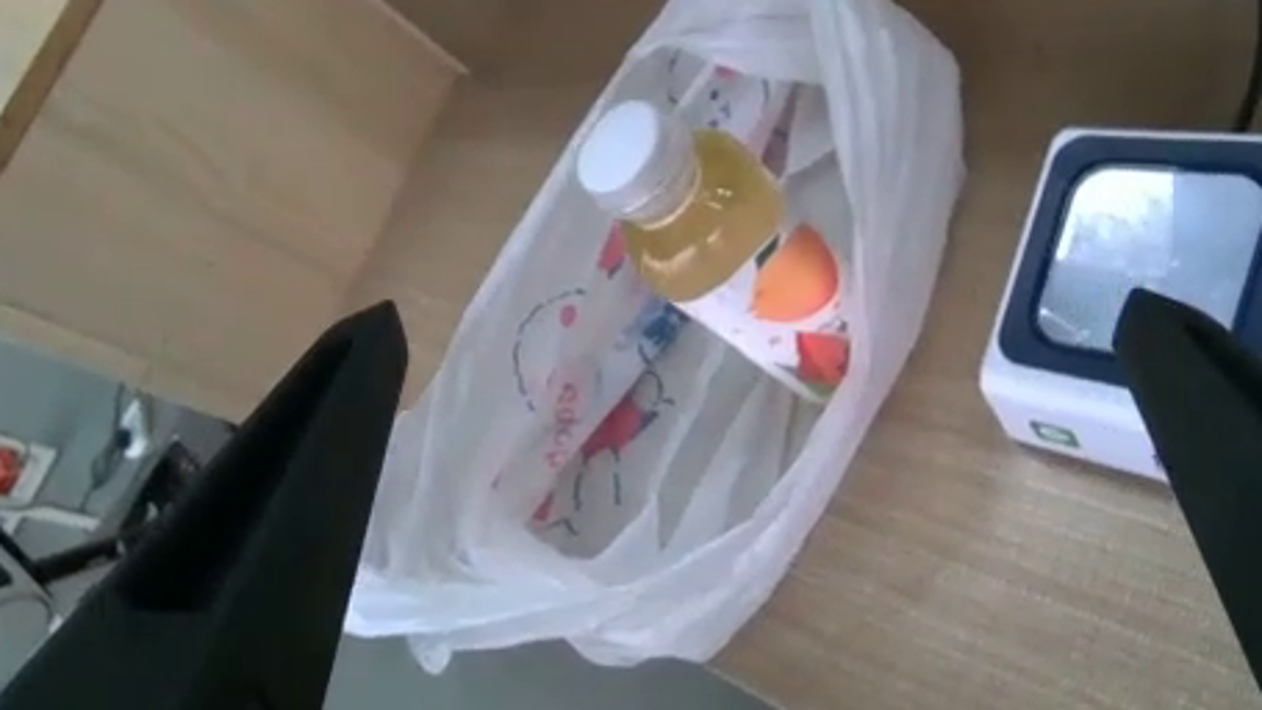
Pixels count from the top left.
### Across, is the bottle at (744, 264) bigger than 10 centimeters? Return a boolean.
False

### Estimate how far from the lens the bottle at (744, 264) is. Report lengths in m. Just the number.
0.337

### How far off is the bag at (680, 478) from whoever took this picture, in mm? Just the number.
426

